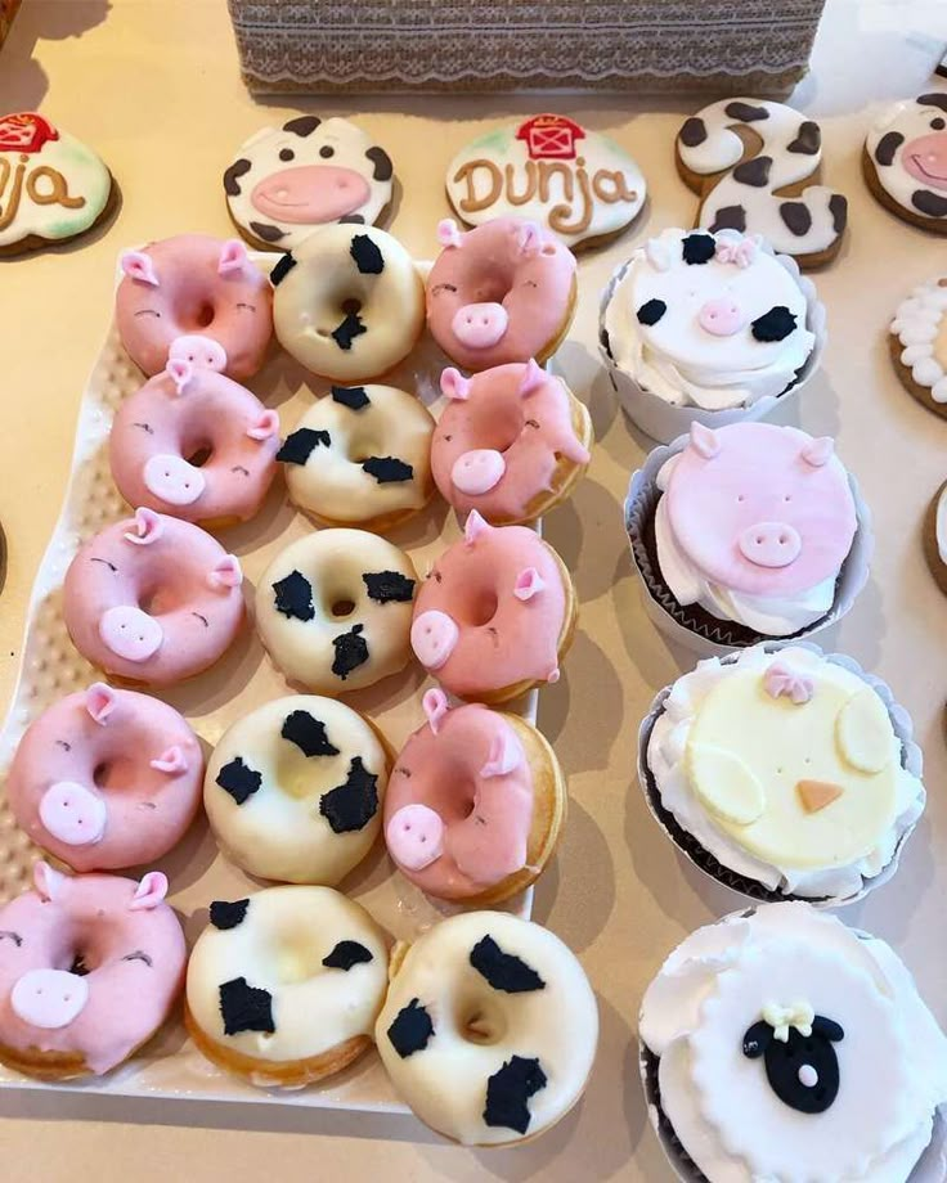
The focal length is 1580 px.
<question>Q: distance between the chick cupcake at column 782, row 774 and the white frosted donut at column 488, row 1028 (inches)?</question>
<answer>About 4.0 inches</answer>
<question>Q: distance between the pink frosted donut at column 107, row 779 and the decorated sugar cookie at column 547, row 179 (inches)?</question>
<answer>About 10.4 inches</answer>
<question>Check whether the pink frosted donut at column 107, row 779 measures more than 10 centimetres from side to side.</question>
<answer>No</answer>
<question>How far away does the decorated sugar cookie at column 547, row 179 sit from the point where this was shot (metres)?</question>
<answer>About 0.563 metres</answer>
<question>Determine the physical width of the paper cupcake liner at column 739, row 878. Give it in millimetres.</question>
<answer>About 73 millimetres</answer>
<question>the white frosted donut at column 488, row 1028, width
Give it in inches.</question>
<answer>About 2.3 inches</answer>
